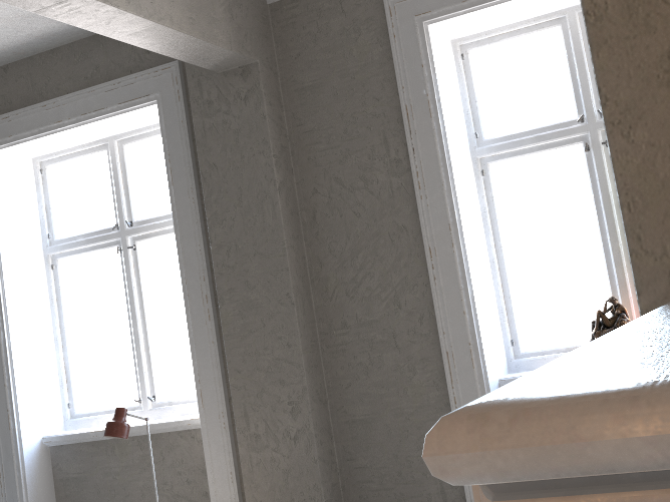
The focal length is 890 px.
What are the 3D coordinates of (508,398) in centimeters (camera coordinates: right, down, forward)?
(5, 4, 25)

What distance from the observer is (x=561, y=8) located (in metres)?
4.57

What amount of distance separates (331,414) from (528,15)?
237 centimetres

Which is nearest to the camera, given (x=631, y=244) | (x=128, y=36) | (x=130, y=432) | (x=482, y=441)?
(x=482, y=441)

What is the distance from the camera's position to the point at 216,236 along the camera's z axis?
4.89m

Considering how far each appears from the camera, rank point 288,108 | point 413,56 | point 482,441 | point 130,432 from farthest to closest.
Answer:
1. point 130,432
2. point 288,108
3. point 413,56
4. point 482,441

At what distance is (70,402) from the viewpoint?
6116 millimetres

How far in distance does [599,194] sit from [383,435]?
5.52 ft

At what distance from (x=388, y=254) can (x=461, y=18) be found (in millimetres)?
1281

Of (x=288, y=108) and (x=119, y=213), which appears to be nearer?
(x=288, y=108)

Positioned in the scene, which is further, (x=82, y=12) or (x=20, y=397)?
(x=20, y=397)

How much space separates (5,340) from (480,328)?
3129 millimetres

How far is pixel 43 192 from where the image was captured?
623 centimetres

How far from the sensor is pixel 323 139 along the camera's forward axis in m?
4.82

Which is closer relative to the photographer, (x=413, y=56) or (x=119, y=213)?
(x=413, y=56)

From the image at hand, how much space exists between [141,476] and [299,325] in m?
1.70

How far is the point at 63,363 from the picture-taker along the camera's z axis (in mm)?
6136

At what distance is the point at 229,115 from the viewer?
4860mm

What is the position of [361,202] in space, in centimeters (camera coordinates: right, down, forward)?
(14, -26, 472)

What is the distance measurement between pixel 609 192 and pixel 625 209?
150 inches

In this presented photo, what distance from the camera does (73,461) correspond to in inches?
231

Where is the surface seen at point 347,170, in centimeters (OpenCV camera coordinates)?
(7, -43, 476)

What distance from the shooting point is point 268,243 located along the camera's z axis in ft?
15.6
